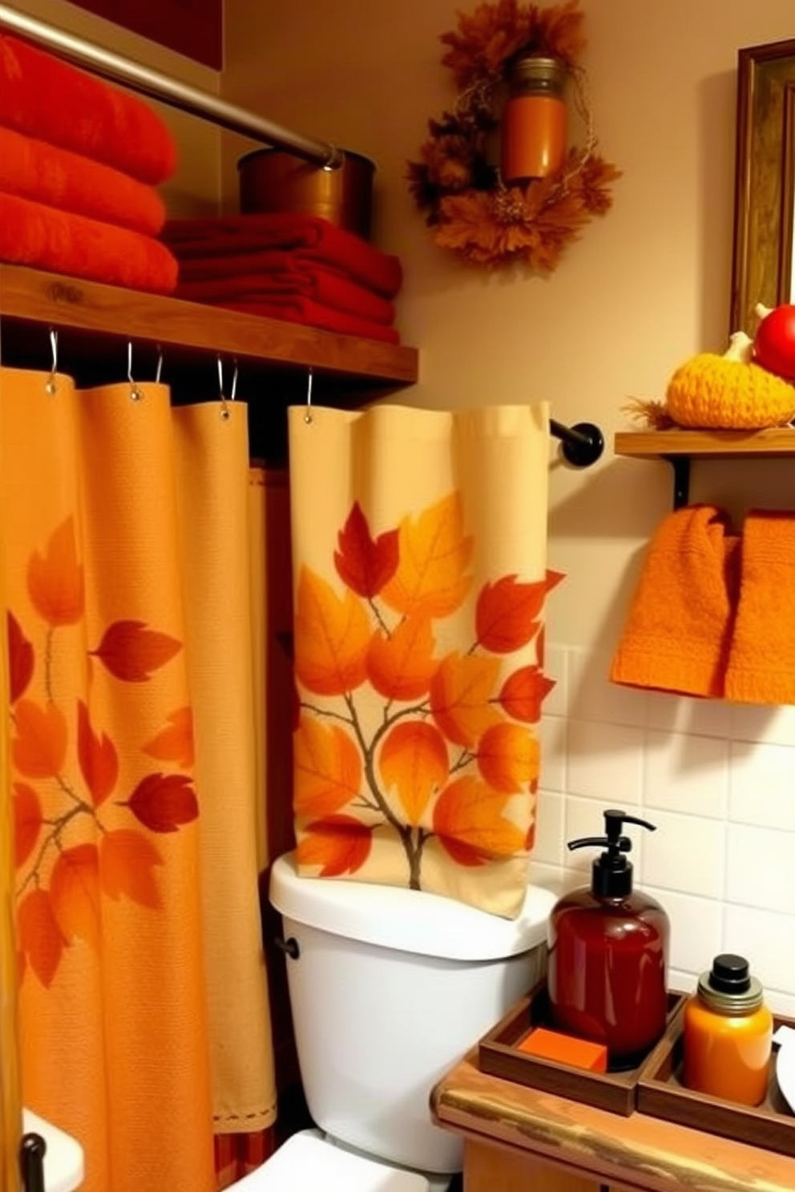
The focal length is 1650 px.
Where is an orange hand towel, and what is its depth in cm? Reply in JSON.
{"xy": [682, 607], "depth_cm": 198.5}
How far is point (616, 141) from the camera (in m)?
2.113
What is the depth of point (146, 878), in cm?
201.9
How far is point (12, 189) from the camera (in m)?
1.807
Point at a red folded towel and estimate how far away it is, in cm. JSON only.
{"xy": [281, 236], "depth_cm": 214.0}
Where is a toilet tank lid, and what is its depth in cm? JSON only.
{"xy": [408, 916], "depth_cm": 207.2}
